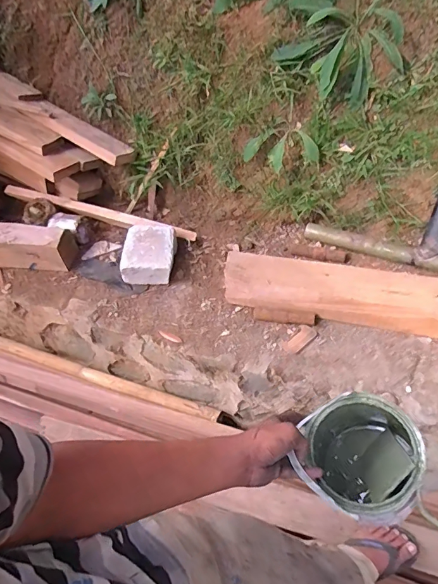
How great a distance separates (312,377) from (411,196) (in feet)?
2.273

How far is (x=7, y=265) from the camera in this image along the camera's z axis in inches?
59.60

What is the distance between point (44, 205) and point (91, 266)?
296 millimetres

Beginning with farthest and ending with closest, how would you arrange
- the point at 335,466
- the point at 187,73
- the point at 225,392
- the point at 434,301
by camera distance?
the point at 187,73
the point at 225,392
the point at 434,301
the point at 335,466

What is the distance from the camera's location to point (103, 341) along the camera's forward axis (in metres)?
1.397

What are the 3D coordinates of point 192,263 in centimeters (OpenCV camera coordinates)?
(-9.5, -10.0, 146.6)

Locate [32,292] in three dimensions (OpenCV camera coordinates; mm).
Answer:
(-676, 1, 1505)

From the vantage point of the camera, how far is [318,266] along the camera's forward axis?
127.1cm

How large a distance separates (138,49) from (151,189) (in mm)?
529

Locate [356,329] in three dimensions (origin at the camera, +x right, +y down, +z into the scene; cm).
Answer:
(40.2, 11.0, 121.2)

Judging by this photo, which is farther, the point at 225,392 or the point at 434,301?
the point at 225,392

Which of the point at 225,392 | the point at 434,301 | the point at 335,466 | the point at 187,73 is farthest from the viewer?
the point at 187,73

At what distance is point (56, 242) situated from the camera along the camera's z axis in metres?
1.397

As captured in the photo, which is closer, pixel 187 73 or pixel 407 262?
pixel 407 262

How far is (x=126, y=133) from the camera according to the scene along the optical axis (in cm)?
164.8

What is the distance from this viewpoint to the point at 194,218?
1.613 m

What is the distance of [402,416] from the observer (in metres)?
0.601

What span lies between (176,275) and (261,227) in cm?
35.7

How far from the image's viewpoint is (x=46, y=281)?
1.493 meters

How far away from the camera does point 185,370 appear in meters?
1.294

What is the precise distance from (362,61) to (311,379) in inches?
39.11

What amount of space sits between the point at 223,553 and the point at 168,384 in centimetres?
92.4
